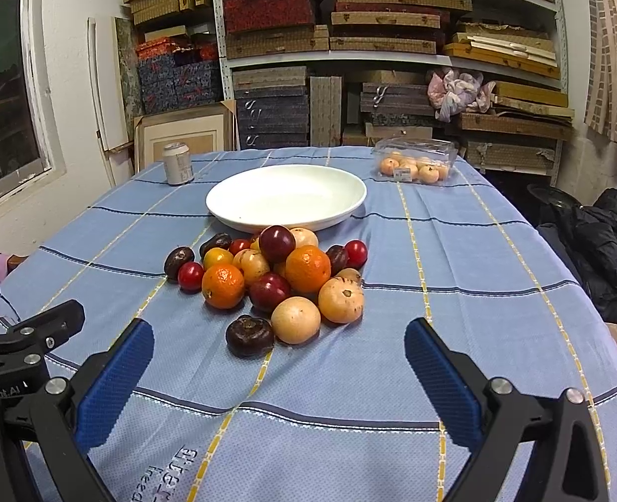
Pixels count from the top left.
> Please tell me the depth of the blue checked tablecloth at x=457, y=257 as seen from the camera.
~36.8 cm
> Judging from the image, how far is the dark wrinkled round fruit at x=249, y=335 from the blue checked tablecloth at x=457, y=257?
~27.9 cm
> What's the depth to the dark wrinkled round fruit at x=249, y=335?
~25.2 cm
